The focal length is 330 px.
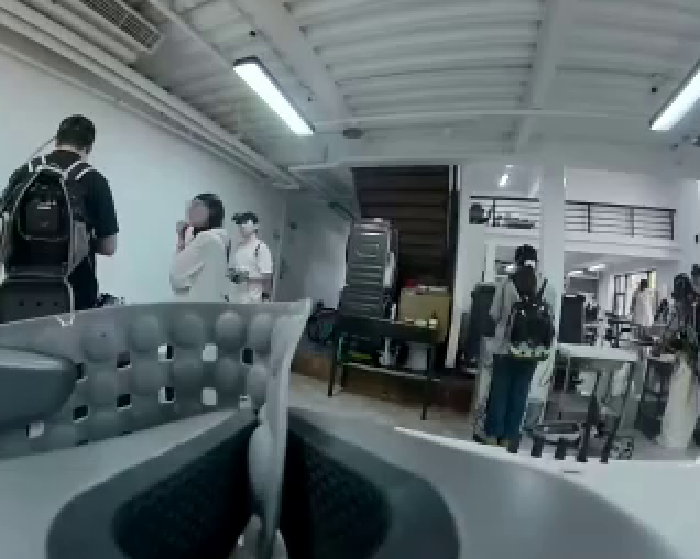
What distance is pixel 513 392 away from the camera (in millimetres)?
2708

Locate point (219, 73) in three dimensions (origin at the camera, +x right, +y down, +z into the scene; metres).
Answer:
(-1.081, -1.833, 2.432)

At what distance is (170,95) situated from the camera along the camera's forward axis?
2297 mm

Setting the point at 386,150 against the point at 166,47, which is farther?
the point at 386,150

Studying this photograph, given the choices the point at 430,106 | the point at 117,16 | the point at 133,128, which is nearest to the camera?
the point at 117,16

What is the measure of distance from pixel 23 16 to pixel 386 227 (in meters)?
4.021

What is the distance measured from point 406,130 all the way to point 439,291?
5.959ft

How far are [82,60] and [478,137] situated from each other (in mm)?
3864

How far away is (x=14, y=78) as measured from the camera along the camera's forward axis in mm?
1362

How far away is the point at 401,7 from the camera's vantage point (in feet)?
5.855

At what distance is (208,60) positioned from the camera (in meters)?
2.236

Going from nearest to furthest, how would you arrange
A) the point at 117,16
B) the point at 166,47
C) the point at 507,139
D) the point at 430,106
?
the point at 117,16
the point at 166,47
the point at 430,106
the point at 507,139

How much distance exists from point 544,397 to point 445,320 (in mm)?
1266

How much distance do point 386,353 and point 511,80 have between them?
280.8 cm

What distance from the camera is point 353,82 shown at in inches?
105.27

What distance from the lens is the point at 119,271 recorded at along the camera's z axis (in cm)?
252.3

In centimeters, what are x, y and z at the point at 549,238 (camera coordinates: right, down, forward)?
(206.9, -38.1, 334.0)

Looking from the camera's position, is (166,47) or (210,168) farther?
(210,168)

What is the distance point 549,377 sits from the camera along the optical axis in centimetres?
320.7

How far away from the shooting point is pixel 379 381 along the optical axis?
3.666 m

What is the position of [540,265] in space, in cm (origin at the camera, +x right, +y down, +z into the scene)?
(197.4, -12.0, 338.2)

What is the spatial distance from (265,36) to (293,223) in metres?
3.380

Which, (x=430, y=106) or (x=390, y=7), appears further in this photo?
(x=430, y=106)
